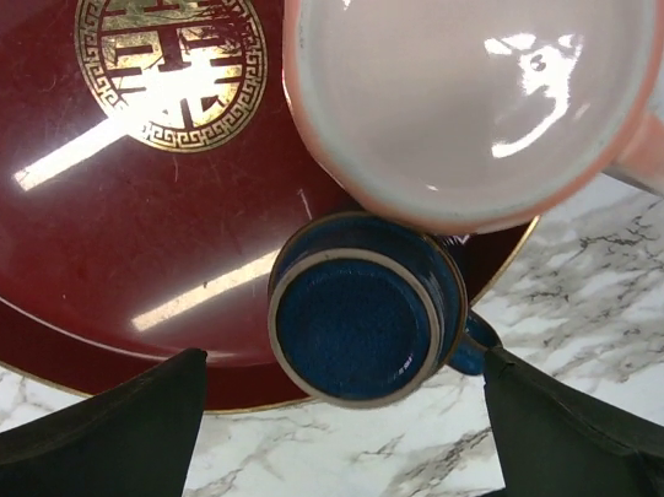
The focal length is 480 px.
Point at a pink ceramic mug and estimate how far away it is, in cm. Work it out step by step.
Position in the image: (470, 109)
Edge pixels: (293, 117), (641, 117)
Size in pixels = 641 - 293 = 348 px
True size ~ 7.6 cm
Distance from the camera = focal length * true size / size in pixels = 480 * 7.6 / 348 = 10.5 cm
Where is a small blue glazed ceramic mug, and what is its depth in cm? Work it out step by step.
Position in the image: (366, 327)
Edge pixels: (270, 339), (460, 276)
Size in pixels = sqrt((460 - 270)**2 + (339 - 276)**2) = 200 px
True size ~ 6.1 cm
Distance from the camera = focal length * true size / size in pixels = 480 * 6.1 / 200 = 14.6 cm
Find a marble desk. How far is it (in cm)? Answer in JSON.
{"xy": [654, 284], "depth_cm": 23.4}
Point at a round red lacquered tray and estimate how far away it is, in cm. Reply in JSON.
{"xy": [115, 244], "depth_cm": 21.1}
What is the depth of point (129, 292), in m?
0.221
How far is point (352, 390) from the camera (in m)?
0.143
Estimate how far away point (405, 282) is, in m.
0.129
